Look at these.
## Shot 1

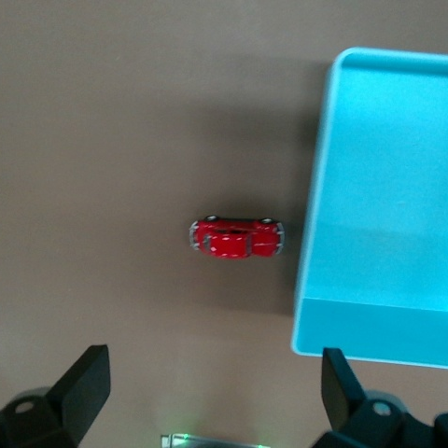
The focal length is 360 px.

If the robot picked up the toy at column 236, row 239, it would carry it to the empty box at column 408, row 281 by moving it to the right in the frame.
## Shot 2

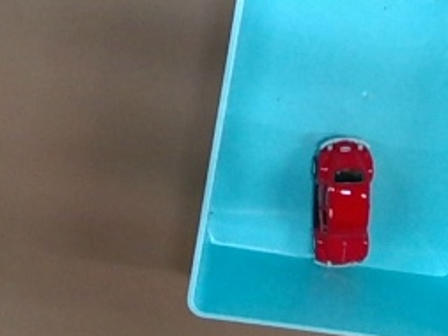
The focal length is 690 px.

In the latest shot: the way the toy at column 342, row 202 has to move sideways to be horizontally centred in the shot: left.
